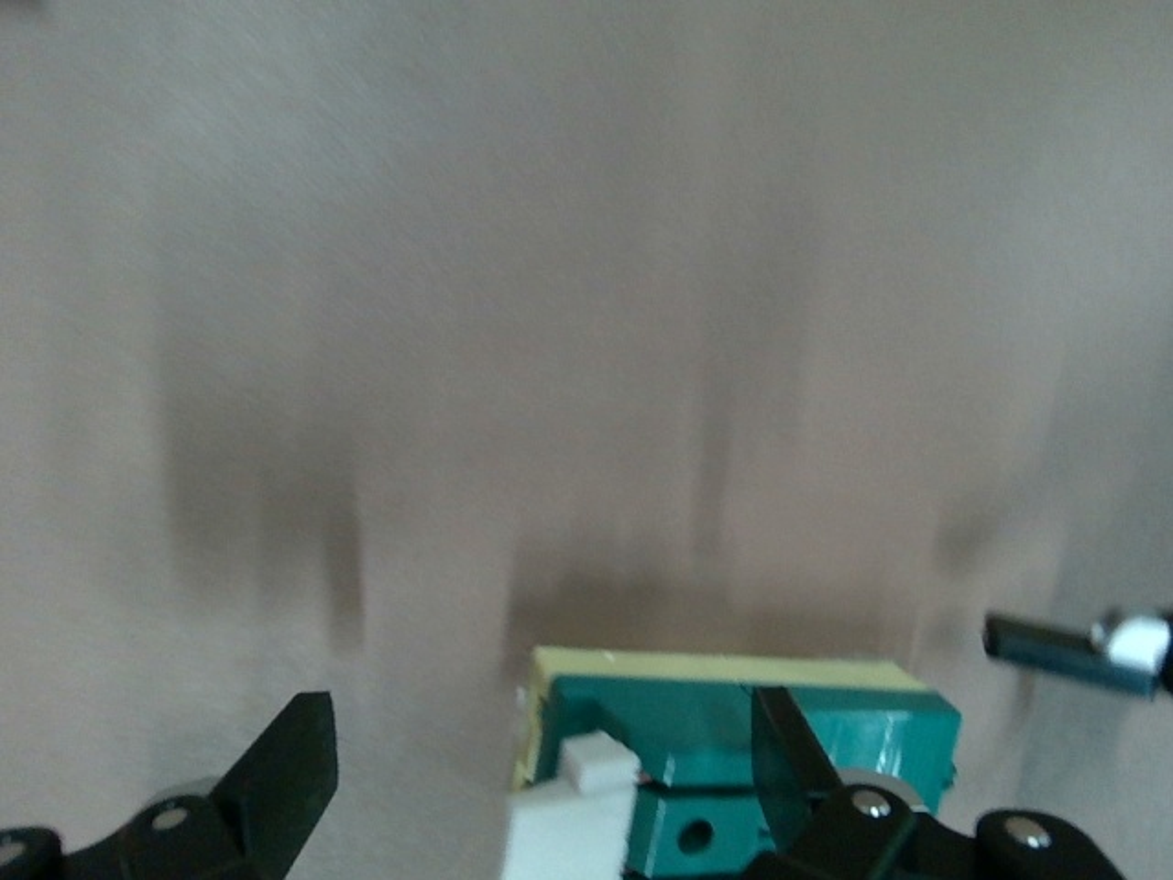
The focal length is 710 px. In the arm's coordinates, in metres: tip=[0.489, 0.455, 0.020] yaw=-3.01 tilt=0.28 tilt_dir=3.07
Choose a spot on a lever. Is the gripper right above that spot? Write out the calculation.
Lever: pixel (570, 827)
Spot straight below the gripper: (537, 685)
Gap right in the picture ≈ 0.001 m
Gap up in the picture ≈ -0.017 m
Picture right, in the arm's axes = (cos(yaw), sin(yaw)) = (cos(-3.01), sin(-3.01)) = (-0.991, -0.131)
Picture up, in the arm's axes = (-sin(yaw), cos(yaw)) = (0.131, -0.991)
Move = gap right * picture right + gap up * picture up = 0.001 * (-0.991, -0.131) + (-0.017) * (0.131, -0.991) = (-0.003, 0.017) m
New position = tip + move = (0.489, 0.455) + (-0.003, 0.017) = (0.486, 0.472) m
Distance to move = sqrt((-0.003)^2 + 0.017^2) = 0.017 m
Lined up (within 0.02 m)? 0.017 < 0.02, so yes
